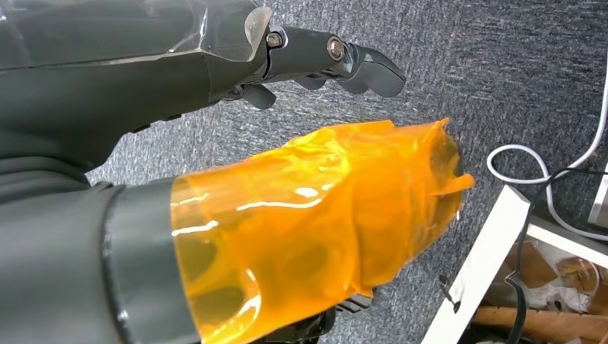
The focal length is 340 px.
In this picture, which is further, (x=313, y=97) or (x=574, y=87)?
(x=313, y=97)

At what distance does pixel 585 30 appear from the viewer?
1.664ft

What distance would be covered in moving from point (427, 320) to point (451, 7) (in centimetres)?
59.9

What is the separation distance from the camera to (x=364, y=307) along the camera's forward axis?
2.336ft

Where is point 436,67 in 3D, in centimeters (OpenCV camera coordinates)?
(24.4, -19.2, 60.7)

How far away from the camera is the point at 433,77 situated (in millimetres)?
611

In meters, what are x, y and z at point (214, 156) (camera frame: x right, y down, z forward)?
(-0.225, -0.039, 0.853)

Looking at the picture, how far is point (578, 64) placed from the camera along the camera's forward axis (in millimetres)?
515

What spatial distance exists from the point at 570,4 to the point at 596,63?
0.337ft

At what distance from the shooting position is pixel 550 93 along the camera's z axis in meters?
0.53

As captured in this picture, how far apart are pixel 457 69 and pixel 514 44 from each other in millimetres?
94

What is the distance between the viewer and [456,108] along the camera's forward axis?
0.60 metres

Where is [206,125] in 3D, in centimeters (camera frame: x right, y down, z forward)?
(-24.5, -11.7, 85.2)

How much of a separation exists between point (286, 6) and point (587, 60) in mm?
561

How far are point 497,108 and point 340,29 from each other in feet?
1.10

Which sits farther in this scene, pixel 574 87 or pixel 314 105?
pixel 314 105

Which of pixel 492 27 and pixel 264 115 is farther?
pixel 264 115

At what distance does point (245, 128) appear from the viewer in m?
0.81

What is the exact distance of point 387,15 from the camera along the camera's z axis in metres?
0.64

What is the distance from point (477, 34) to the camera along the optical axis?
1.877 ft

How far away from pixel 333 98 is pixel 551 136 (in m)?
0.39
